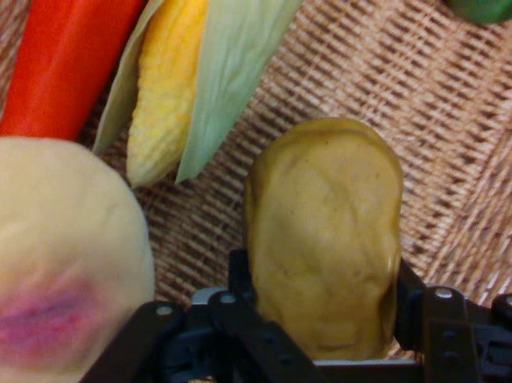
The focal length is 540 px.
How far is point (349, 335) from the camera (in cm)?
16.8
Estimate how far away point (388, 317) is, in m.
0.169
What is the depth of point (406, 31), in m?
0.238
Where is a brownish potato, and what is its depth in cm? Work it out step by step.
Pixel: (326, 236)
Edges: (246, 236), (399, 240)
Apparent size = √((399 - 246)² + (240 - 236)²) = 153 px
Real size ≈ 4.8 cm
Depth = focal length · real size / apparent size = 540 · 4.8 / 153 = 16.9 cm
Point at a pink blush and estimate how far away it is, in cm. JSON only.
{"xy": [32, 268], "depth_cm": 14.6}
